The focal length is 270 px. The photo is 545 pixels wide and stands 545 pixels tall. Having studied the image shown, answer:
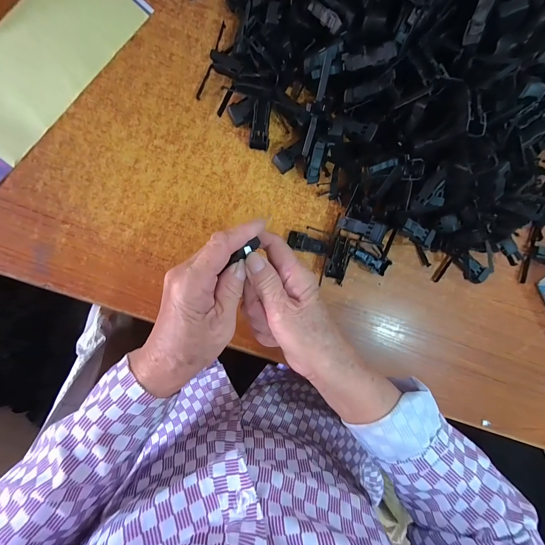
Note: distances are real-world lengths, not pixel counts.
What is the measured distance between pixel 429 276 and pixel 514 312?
0.421ft

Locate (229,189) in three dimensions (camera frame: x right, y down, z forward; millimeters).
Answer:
(-49, -93, 300)

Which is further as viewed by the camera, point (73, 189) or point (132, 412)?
point (73, 189)

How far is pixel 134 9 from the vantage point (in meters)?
0.280

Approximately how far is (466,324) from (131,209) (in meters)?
0.428

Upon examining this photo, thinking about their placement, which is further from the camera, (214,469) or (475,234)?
(475,234)

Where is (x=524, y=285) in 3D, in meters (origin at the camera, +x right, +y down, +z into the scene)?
(0.323, 0.018, 0.343)

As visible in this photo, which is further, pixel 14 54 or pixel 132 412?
pixel 14 54

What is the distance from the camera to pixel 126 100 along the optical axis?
0.930ft

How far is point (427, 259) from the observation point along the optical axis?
1.085 feet

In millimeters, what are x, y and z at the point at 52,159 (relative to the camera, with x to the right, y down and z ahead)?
(-223, -114, 274)

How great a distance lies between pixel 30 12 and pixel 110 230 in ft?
0.715

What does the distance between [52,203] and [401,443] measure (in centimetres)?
39.5

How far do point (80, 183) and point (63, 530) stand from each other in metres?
0.297

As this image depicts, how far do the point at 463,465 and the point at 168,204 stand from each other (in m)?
0.362

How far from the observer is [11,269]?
0.268 metres

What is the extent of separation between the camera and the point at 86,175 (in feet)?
0.913

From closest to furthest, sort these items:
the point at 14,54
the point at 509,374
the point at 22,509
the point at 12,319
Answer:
the point at 22,509
the point at 14,54
the point at 509,374
the point at 12,319

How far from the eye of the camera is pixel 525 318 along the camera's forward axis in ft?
1.148

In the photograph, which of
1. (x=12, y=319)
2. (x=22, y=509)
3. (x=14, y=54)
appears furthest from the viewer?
(x=12, y=319)

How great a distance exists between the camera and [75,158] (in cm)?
27.6

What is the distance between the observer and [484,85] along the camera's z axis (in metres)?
0.252

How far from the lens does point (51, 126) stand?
0.273m
